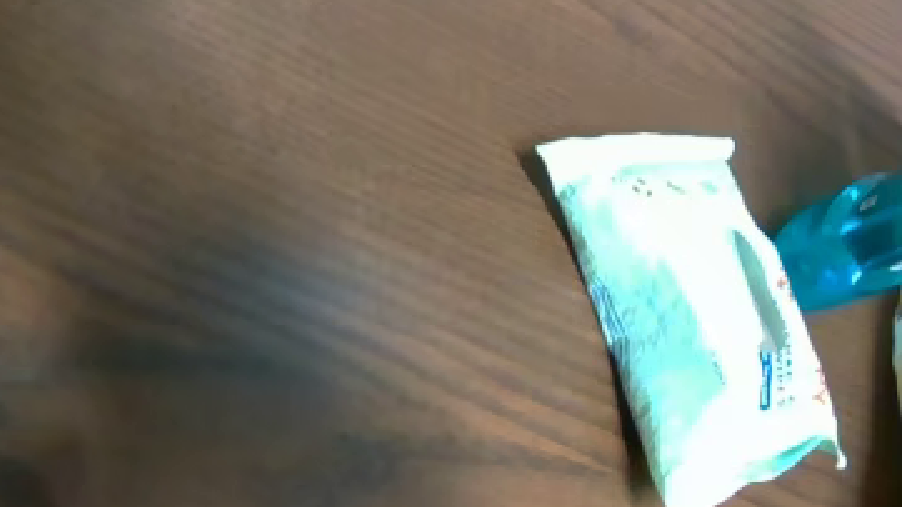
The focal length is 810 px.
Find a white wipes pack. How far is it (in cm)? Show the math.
Pixel: (690, 293)
Endpoints: (637, 135), (753, 481)
Size in the image = √((753 - 637)² + (481 - 135)²) = 365 px
Real size ≈ 11.3 cm
Depth = focal length × real size / size in the image = 810 × 11.3 / 365 = 25.1 cm
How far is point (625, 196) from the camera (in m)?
0.250
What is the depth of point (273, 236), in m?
0.229
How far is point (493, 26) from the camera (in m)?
0.293
